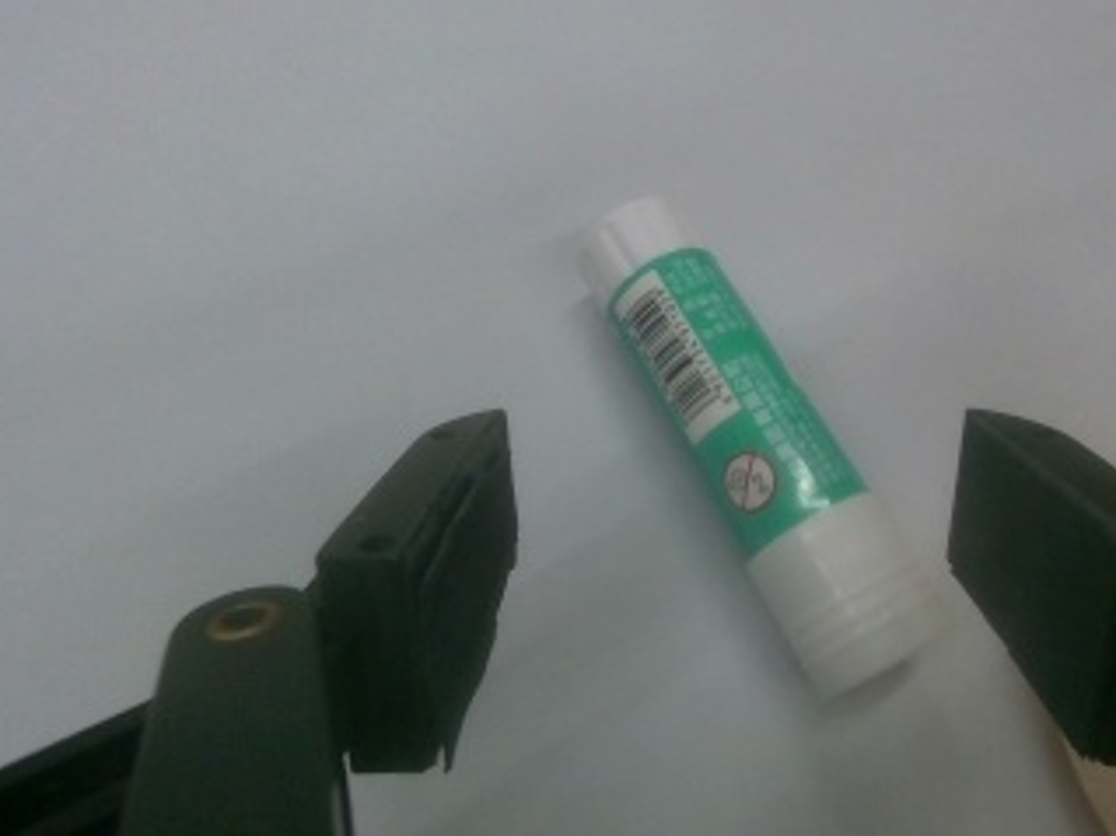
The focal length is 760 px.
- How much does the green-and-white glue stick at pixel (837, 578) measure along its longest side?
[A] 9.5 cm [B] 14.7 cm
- [A]
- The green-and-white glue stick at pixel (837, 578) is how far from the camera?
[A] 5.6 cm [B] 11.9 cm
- [B]
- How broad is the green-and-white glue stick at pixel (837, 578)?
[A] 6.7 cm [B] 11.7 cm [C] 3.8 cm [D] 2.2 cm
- [D]
